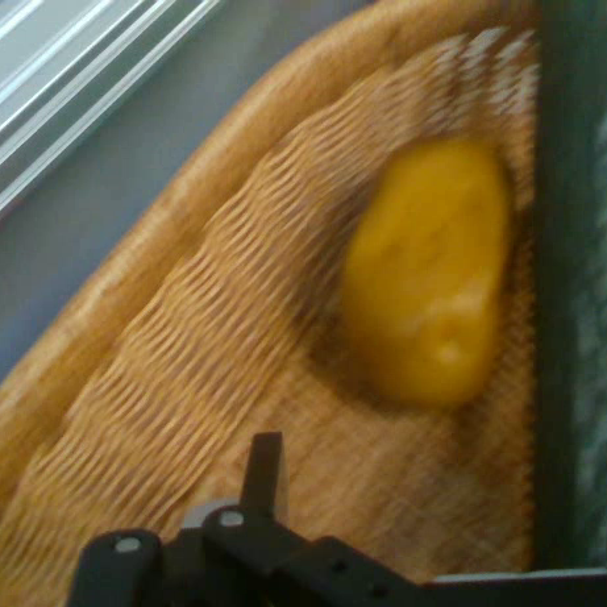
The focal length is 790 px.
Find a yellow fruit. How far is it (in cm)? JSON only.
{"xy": [431, 289], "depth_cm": 23.9}
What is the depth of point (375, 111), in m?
0.28
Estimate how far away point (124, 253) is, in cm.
22.1
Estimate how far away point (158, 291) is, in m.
0.24
